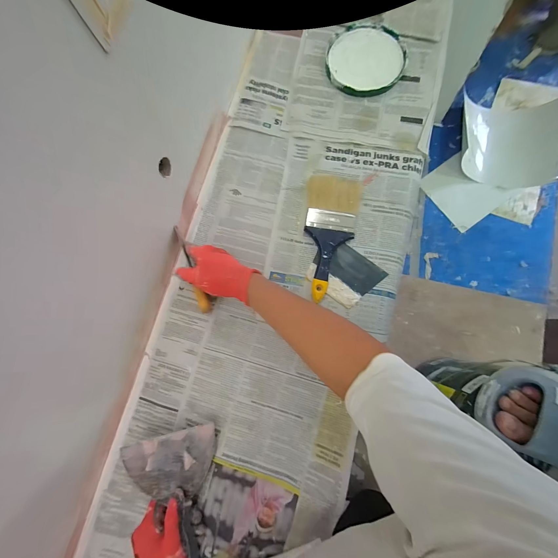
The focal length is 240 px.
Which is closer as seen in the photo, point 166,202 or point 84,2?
point 84,2

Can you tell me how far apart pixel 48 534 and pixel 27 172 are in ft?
1.685

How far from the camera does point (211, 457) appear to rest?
418mm

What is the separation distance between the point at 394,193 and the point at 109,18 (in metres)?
0.493

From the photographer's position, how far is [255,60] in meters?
0.558

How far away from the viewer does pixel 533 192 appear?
140.7cm

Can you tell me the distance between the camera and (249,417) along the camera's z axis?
1.444 ft

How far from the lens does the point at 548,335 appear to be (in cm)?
123.0

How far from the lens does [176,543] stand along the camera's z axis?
35.7 cm

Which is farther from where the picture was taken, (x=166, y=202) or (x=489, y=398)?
(x=166, y=202)

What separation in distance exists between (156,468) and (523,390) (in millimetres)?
571

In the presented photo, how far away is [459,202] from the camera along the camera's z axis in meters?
1.388

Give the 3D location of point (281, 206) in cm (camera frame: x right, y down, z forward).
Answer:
(0.6, -15.0, 50.1)

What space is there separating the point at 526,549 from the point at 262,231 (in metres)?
0.470

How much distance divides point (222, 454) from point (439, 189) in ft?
5.413

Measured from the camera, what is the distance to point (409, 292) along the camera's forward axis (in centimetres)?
71.2

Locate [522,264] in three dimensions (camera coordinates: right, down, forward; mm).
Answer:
(1320, -77, 1312)

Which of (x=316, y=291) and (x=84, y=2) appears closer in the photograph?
(x=84, y=2)

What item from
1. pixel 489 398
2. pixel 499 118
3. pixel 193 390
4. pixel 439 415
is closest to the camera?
pixel 439 415

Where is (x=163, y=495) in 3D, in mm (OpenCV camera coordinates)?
(-191, 359, 402)

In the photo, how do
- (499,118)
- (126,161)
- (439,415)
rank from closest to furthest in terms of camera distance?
(439,415)
(126,161)
(499,118)

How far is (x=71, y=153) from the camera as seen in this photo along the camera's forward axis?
32.8cm

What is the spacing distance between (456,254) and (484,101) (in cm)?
104.4
